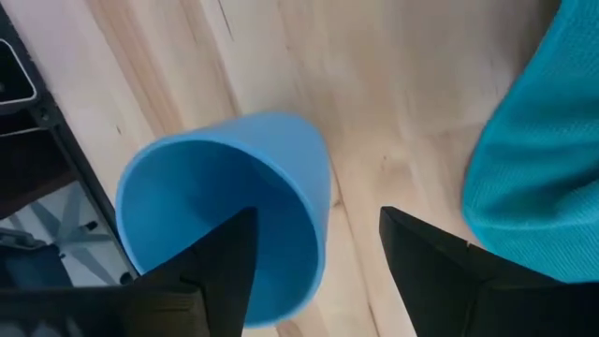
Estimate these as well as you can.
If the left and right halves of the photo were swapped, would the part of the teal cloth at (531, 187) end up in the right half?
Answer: no
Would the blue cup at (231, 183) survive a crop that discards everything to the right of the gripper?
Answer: yes
